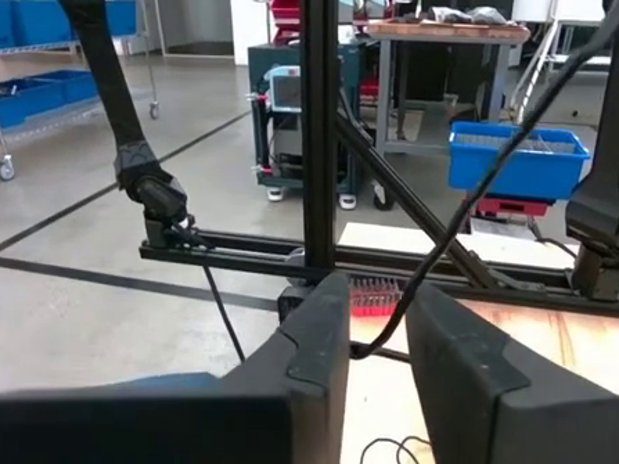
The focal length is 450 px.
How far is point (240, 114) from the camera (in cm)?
434.7
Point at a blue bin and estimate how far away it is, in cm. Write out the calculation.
Pixel: (40, 24)
Edges: (40, 1), (44, 43)
Size in pixels = sqrt((44 - 40)^2 + (43 - 1)^2) = 42 px
Physical size ≈ 27.1 cm
Depth = focal length * physical size / size in pixels = 450 * 27.1 / 42 = 290.4 cm
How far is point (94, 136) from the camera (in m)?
3.71
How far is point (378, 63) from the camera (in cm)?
238.3
